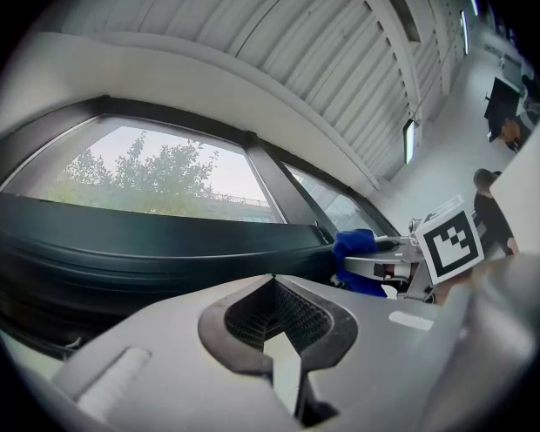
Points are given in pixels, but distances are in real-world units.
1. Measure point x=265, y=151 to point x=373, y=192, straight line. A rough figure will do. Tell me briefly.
Approximately 267 cm.
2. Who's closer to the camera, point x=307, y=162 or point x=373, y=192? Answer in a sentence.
It's point x=307, y=162.
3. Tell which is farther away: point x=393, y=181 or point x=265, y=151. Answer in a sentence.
That's point x=393, y=181.
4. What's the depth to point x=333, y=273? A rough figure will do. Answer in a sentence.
It's about 20 cm away.
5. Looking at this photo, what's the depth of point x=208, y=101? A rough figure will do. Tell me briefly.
About 55 cm.
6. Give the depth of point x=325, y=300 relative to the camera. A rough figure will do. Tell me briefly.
About 7 cm from the camera.
